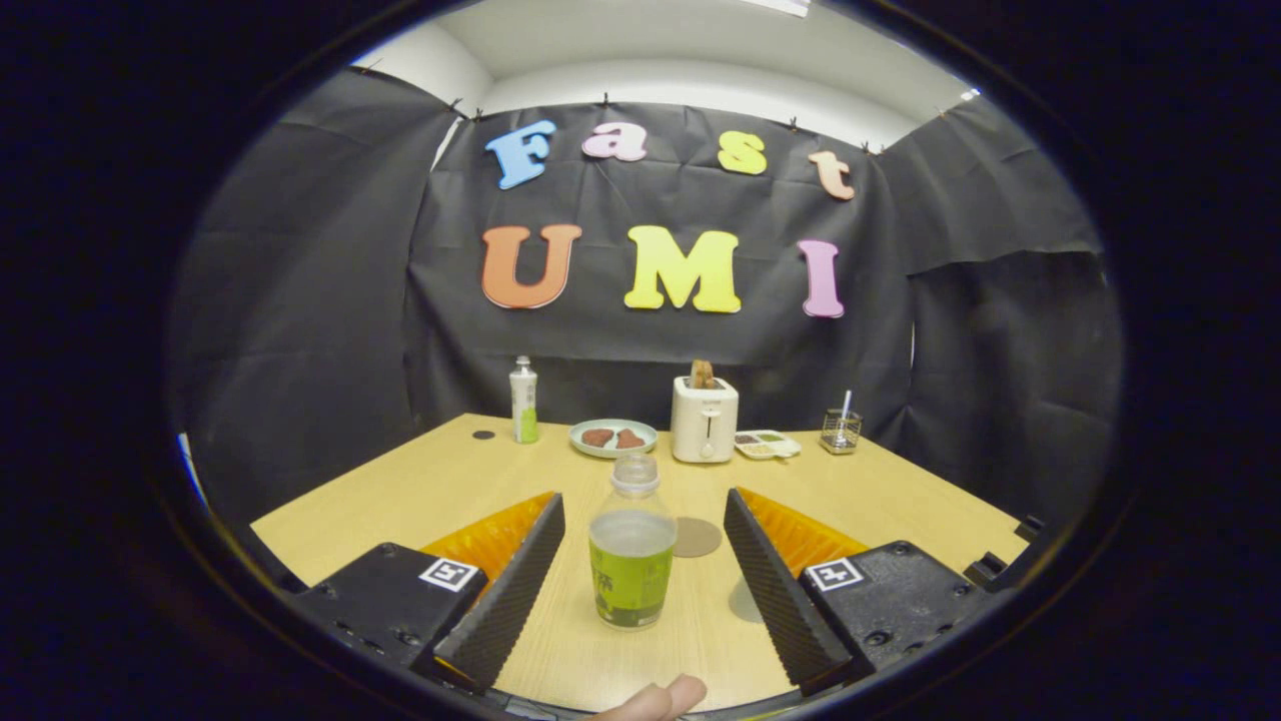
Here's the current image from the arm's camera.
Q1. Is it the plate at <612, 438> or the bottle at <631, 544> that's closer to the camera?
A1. The bottle.

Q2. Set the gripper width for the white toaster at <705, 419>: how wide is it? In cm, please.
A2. Roughly 12.7 centimetres.

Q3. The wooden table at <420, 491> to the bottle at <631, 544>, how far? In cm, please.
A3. Roughly 39.5 centimetres.

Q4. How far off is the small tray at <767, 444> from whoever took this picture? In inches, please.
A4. Roughly 27.9 inches.

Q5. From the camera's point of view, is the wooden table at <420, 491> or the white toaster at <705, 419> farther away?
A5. The white toaster.

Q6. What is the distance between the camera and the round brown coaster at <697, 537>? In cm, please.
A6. Roughly 36.0 centimetres.

